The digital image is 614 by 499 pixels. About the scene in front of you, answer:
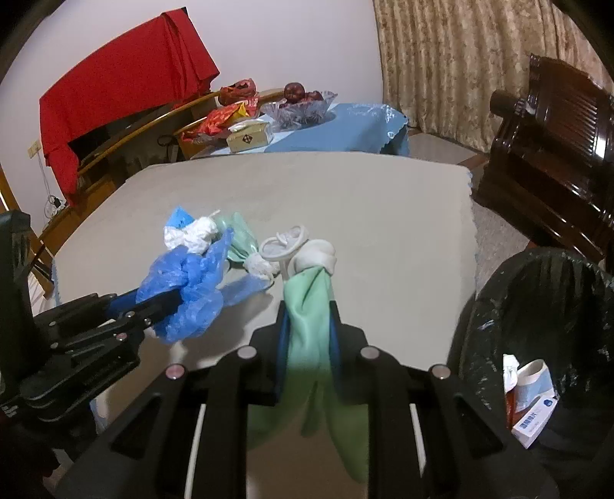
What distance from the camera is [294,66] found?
1.475m

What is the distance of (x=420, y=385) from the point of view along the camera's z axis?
63 millimetres

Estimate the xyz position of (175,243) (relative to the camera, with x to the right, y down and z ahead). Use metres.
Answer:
(-0.150, -0.010, 0.235)

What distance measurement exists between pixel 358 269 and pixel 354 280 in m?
0.016

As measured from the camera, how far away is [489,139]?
1.306 meters

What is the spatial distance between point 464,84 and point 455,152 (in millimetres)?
628

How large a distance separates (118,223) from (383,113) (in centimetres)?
97.1

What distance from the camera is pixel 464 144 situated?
1.554 meters

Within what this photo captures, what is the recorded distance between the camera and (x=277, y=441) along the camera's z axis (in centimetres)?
14.0

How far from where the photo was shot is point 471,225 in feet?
0.899

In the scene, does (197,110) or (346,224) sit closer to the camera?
(346,224)

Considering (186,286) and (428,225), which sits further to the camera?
(428,225)

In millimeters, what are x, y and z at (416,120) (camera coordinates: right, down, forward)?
(1051, -1275, 1836)

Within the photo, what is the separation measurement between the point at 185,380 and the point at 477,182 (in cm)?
160.3

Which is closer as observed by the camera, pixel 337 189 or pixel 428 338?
pixel 428 338

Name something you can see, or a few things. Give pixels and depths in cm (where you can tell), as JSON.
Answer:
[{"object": "green glove", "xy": [307, 307], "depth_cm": 10.8}, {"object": "black bin", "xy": [537, 307]}]

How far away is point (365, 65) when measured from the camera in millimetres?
1707

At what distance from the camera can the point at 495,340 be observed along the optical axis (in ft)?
0.418
